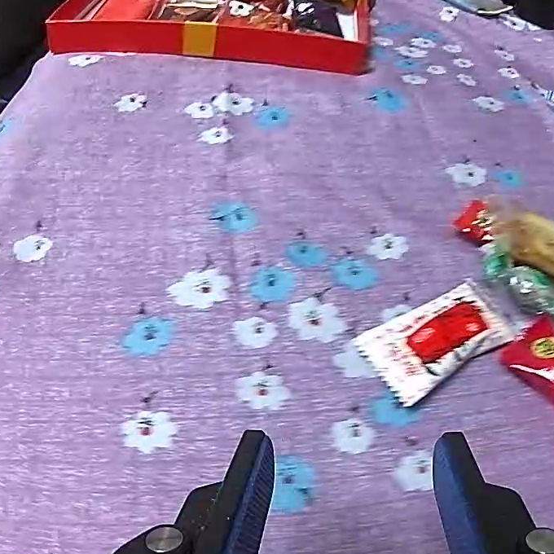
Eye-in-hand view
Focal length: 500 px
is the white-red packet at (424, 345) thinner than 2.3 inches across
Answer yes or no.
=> Yes
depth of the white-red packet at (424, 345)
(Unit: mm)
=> Roughly 219 millimetres from the viewpoint.
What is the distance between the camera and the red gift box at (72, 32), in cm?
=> The red gift box at (72, 32) sits about 30.2 centimetres away.
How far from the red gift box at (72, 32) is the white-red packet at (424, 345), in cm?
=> Approximately 35.3 centimetres.
